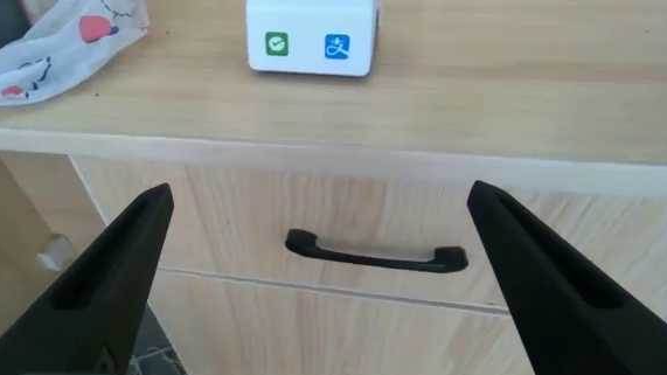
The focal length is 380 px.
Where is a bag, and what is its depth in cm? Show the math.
Position in the image: (88, 28)
Opposite edges: (23, 38), (57, 93)
Size in pixels = sqrt((57 - 23)**2 + (93 - 38)**2) = 65 px
Actual size ~ 4.5 cm
Distance = focal length * actual size / size in pixels = 380 * 4.5 / 65 = 26.3 cm
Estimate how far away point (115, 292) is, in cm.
8.2
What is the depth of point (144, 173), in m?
0.262
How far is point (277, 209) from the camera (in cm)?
27.4
